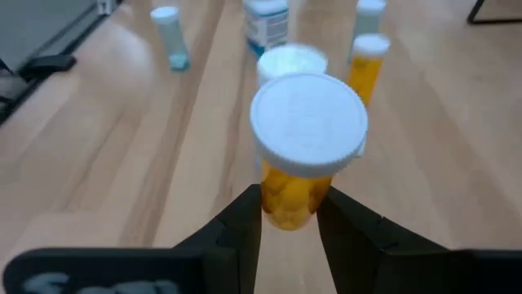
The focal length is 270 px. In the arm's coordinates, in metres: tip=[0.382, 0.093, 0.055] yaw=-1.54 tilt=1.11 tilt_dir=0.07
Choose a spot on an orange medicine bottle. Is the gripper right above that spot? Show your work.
Orange medicine bottle: at (308, 118)
Spot straight below the gripper: (288, 193)
Error right in the image ≈ 0.005 m
Error up in the image ≈ -0.010 m (as if seen from straight overhead; perspective puts the point's pixel above the landing spot)
Image right, in the arm's axes = (cos(yaw), sin(yaw)) = (cos(-1.54), sin(-1.54)) = (0.031, -1.000)
Image up, in the arm's axes = (-sin(yaw), cos(yaw)) = (1.000, 0.031)
Move = error right * image right + error up * image up = 0.005 * (0.031, -1.000) + (-0.010) * (1.000, 0.031) = (-0.010, -0.005) m
Goal = tip + move = (0.382, 0.093) + (-0.010, -0.005) = (0.372, 0.088) m
Length of the move = sqrt((-0.010)^2 + (-0.005)^2) = 0.011 m
Lined up (within 0.02 m)? 0.011 < 0.02, so yes
